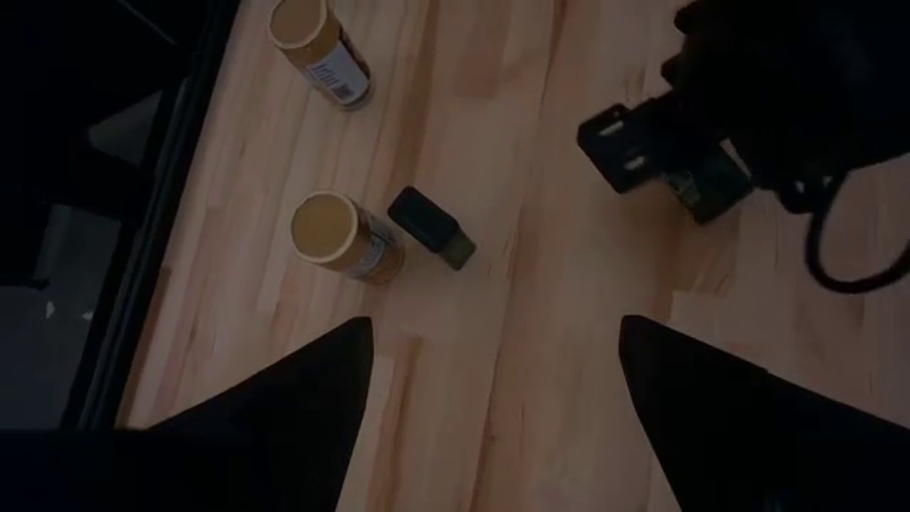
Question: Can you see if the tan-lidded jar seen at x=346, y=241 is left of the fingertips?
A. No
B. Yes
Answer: B

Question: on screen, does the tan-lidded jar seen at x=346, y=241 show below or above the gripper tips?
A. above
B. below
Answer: A

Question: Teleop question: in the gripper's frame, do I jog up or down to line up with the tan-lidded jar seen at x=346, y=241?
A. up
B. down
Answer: B

